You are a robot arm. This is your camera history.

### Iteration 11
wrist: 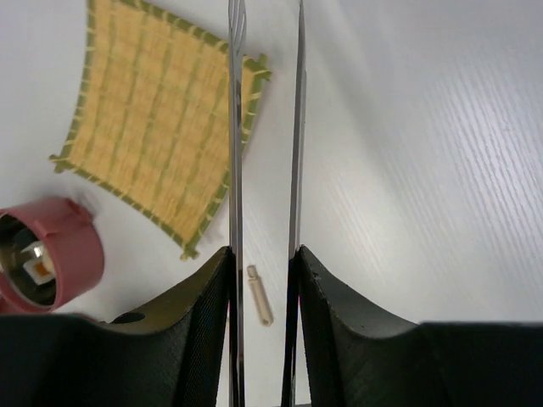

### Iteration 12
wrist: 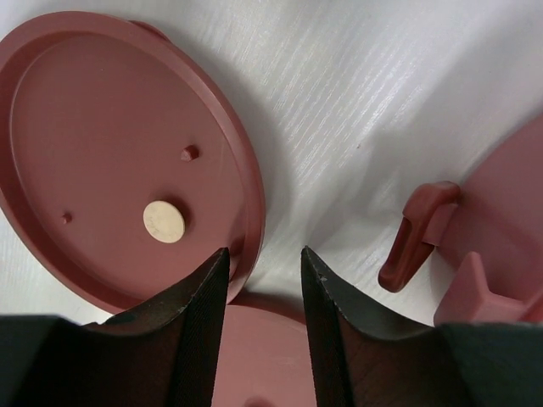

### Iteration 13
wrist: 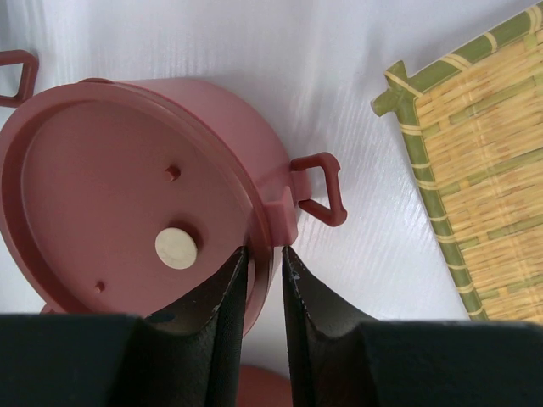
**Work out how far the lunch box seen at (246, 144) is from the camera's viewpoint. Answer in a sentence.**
Relative to the camera, the lunch box seen at (246, 144) sits at a depth of 14 cm.

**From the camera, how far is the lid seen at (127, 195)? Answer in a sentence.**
The photo places the lid seen at (127, 195) at a depth of 16 cm.

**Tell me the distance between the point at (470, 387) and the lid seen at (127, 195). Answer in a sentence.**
The distance of the point at (470, 387) from the lid seen at (127, 195) is about 15 cm.

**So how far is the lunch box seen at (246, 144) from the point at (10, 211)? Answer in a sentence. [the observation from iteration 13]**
The 3D distance between the lunch box seen at (246, 144) and the point at (10, 211) comes to 13 cm.

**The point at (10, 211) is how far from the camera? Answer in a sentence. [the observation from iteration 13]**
The distance from the camera to the point at (10, 211) is 17 cm.

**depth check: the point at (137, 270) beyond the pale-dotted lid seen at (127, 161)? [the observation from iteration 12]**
yep

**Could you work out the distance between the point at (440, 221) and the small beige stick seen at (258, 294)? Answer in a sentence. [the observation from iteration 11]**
Going straight from the point at (440, 221) to the small beige stick seen at (258, 294) covers 20 cm.

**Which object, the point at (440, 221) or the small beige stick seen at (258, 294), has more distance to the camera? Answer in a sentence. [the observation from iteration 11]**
Of the point at (440, 221) and the small beige stick seen at (258, 294), the one with the larger depth is the small beige stick seen at (258, 294).

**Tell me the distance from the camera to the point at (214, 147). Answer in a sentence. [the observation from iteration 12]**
The point at (214, 147) appears at a camera distance of 13 cm.

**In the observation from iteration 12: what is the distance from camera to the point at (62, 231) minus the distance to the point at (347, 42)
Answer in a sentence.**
Along the optical axis, the point at (62, 231) lies beyond the point at (347, 42) by 7 cm.

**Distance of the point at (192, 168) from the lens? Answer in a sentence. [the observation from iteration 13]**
The distance from the camera to the point at (192, 168) is 14 cm.

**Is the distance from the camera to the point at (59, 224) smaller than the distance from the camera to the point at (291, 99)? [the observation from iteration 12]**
nope

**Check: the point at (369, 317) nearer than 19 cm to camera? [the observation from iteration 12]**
yep

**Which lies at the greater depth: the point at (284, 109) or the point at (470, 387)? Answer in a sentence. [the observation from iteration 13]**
Checking the point at (284, 109) against the point at (470, 387), the farther from the camera turns out to be the point at (284, 109).

